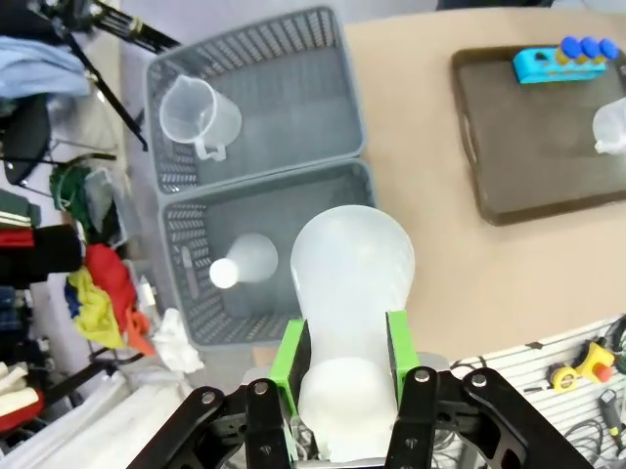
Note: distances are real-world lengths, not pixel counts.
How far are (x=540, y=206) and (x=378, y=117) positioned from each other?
30.7cm

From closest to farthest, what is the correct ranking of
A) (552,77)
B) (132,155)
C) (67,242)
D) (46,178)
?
(552,77) < (67,242) < (132,155) < (46,178)

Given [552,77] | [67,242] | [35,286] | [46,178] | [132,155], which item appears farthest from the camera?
[35,286]

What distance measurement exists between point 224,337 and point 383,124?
41.7 centimetres

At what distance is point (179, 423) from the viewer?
0.301ft

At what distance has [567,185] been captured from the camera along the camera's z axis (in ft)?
1.607

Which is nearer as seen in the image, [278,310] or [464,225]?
[464,225]

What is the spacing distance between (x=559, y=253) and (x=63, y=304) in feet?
8.079

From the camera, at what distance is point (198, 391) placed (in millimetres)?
107

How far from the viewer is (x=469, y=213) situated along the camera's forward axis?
532mm

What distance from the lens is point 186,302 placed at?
507 millimetres

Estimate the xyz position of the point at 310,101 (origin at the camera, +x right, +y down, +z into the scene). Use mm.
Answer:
(-8, -226, 546)

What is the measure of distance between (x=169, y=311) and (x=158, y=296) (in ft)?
0.653

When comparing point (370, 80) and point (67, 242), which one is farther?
point (67, 242)

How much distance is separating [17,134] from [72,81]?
405 millimetres

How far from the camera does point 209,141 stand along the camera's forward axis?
1.660ft

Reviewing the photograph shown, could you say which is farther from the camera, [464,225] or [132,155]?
[132,155]

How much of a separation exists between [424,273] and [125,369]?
6.126 feet

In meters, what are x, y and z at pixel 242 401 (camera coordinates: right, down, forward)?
(-0.024, 0.053, 0.107)

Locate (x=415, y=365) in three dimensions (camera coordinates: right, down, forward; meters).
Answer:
(0.034, 0.043, 0.113)

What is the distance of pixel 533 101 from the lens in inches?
19.03

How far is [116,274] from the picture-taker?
1.477m

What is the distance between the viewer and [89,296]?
1446mm
